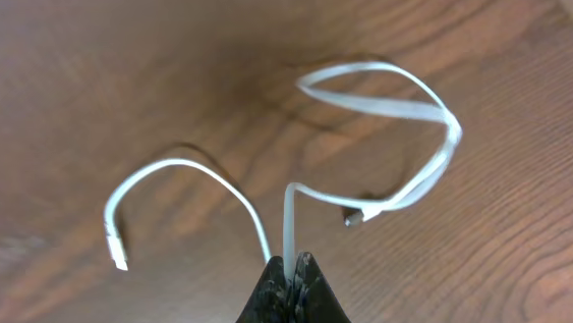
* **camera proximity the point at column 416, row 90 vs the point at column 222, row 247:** point at column 222, row 247
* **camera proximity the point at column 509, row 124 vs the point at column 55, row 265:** point at column 55, row 265
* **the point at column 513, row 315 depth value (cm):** 24.7
